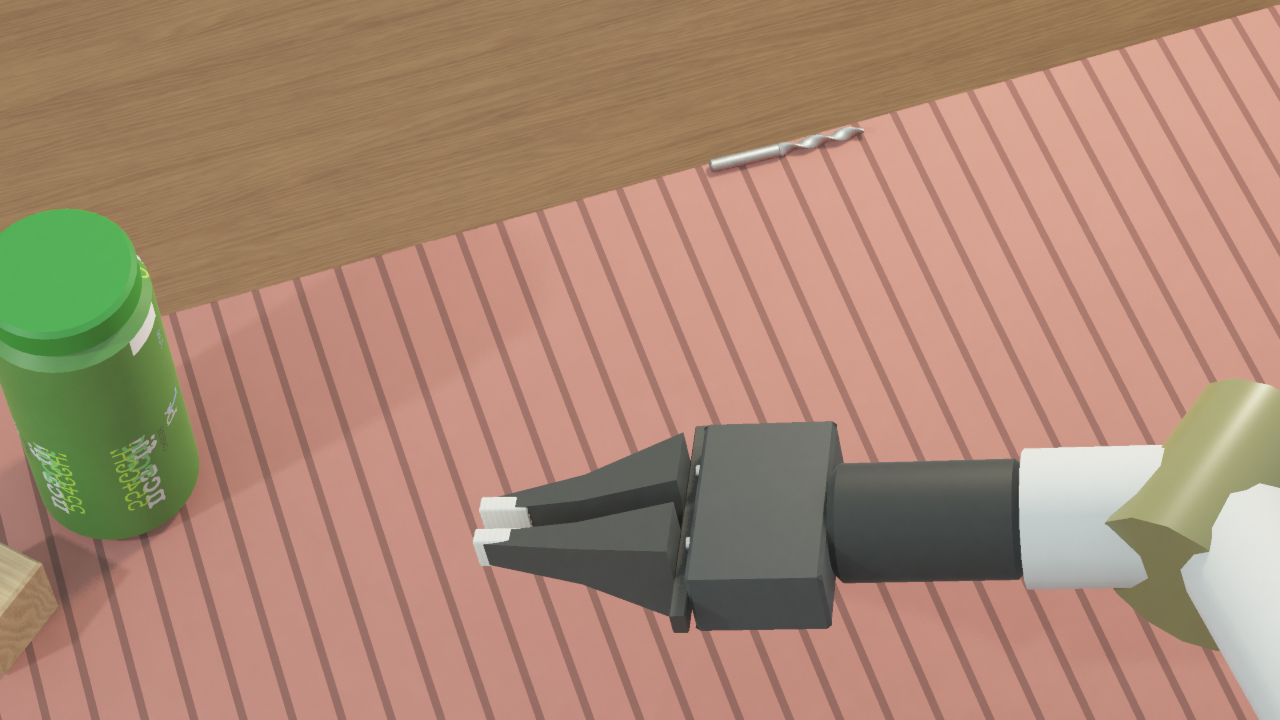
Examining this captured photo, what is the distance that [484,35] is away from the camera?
2434mm

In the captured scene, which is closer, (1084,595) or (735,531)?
(735,531)

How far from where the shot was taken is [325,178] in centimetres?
235.5

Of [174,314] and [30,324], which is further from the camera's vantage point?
[174,314]

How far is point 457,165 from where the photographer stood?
7.737ft

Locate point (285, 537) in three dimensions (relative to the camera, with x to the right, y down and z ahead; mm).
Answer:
(-146, 73, 1252)

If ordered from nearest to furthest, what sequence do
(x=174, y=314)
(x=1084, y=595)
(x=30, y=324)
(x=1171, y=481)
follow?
1. (x=1171, y=481)
2. (x=30, y=324)
3. (x=1084, y=595)
4. (x=174, y=314)

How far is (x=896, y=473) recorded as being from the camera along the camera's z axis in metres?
1.080

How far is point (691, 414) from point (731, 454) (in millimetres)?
173

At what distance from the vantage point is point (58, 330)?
1.135 meters

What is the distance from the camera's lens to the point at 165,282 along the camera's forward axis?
2303 mm

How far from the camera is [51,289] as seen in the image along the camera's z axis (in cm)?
114.7

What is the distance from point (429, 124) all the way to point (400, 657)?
3.956ft

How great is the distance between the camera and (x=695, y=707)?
1200 mm

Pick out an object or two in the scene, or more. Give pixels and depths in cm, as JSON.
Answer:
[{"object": "jar", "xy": [92, 376], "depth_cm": 115.5}]

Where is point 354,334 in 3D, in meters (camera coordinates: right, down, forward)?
(-0.123, -0.011, 1.310)

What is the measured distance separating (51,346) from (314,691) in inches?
7.04

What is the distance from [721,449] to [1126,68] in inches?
14.55
